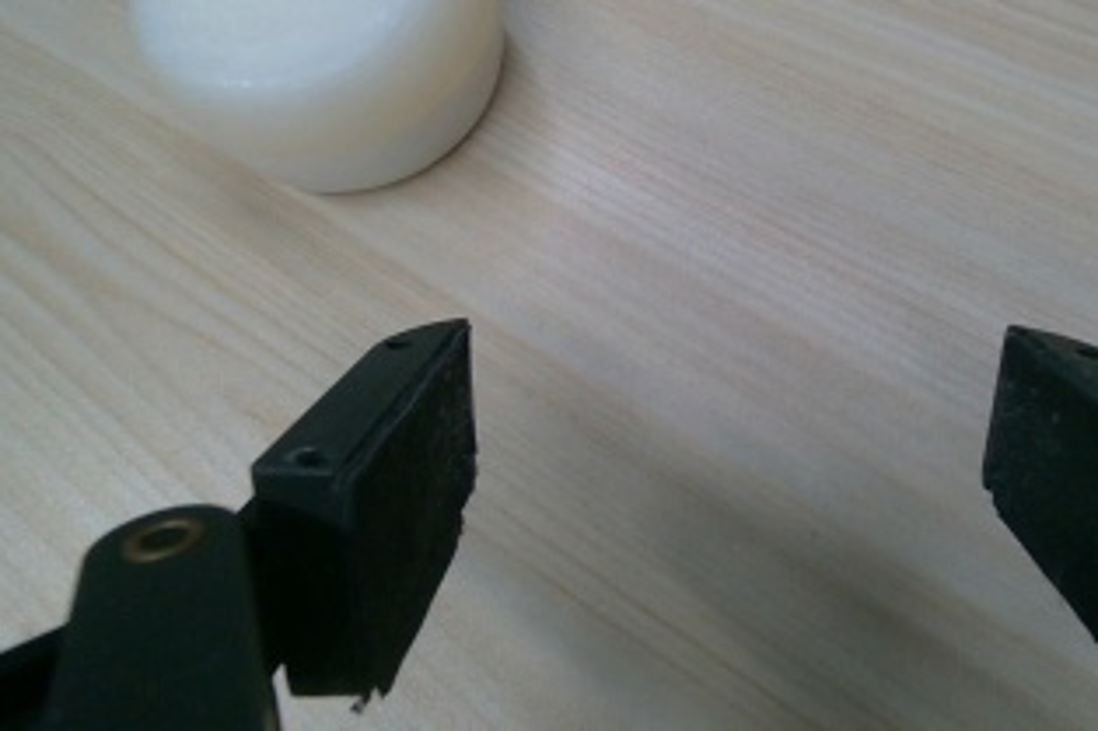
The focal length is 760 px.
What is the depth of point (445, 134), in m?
0.149
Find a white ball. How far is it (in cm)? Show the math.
Position in the image: (319, 26)
Edges: (138, 41), (501, 41)
Apparent span = 501 - 138 = 363 px
True span ≈ 6.5 cm
Distance from the camera = focal length * true span / apparent span = 760 * 6.5 / 363 = 13.6 cm
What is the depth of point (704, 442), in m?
0.133
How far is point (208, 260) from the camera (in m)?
0.157
